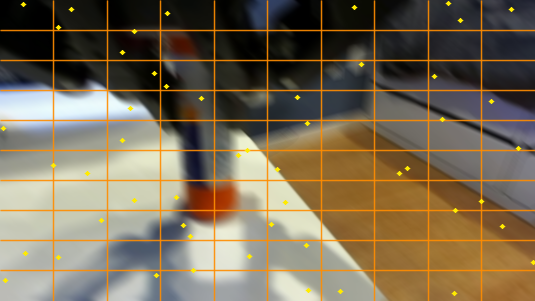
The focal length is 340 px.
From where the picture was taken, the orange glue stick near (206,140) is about 16 centimeters away.
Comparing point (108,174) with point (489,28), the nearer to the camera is point (108,174).
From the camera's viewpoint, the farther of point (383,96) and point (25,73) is point (383,96).
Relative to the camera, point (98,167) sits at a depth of 23 centimeters.
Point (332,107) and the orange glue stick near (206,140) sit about 169 centimeters from each other.
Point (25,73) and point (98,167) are 13 centimeters apart.
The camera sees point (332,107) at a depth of 179 centimeters.
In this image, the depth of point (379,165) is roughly 160 centimeters.
